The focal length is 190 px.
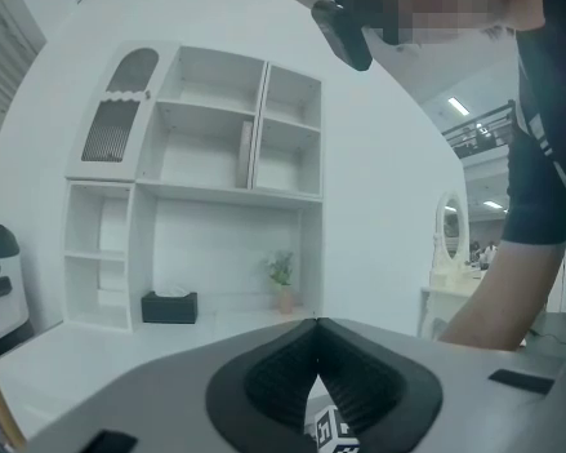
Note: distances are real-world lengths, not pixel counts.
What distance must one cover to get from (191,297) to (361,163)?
1200 mm

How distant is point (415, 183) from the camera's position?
1344 mm

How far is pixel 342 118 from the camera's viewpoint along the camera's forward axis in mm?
1149

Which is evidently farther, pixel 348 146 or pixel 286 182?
pixel 348 146

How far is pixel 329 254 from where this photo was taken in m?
1.037

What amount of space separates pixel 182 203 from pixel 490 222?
680.3cm

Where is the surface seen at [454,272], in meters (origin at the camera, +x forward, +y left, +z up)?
(1.143, -1.312, -0.366)

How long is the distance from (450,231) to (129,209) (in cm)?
227.9

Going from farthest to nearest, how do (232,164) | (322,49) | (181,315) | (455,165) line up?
(455,165), (322,49), (232,164), (181,315)

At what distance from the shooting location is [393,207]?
48.55 inches

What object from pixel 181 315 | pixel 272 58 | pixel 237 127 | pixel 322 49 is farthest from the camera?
pixel 322 49

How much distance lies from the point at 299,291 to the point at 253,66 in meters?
1.132

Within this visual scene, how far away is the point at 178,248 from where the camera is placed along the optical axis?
2.732 ft

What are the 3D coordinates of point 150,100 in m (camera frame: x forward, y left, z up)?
(0.595, 0.509, 0.466)

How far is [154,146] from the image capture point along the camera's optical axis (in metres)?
0.695

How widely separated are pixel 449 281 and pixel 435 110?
5.099 m

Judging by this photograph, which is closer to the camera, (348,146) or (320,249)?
(320,249)

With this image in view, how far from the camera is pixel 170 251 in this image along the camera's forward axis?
82.2 cm

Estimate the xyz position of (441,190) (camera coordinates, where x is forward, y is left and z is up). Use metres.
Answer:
(1.482, -1.500, 0.354)

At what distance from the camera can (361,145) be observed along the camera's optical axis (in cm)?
118.1

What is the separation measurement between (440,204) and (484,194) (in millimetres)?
4610

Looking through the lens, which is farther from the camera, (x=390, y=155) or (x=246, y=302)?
(x=390, y=155)

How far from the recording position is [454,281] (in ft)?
3.768
